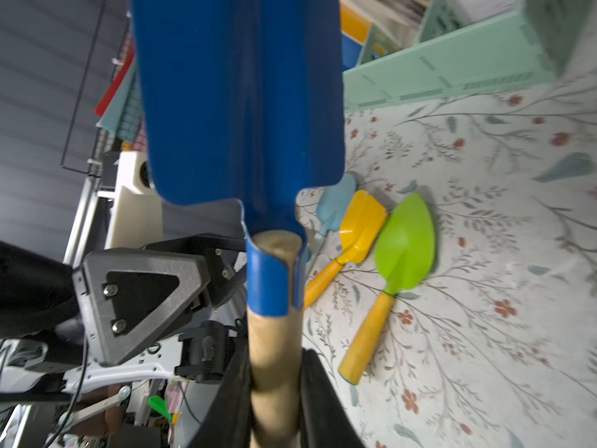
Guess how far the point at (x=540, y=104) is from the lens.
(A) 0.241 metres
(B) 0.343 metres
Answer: A
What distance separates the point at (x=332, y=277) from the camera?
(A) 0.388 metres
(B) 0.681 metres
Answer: A
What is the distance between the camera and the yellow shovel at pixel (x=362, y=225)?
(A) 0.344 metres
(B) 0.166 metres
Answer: A
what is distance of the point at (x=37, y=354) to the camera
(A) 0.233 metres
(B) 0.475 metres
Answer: A
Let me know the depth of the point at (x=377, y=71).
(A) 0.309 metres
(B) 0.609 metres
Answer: A
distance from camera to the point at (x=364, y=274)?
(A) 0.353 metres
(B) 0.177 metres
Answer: A
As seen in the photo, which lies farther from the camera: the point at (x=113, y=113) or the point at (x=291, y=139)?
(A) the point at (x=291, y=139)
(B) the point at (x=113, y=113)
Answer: B
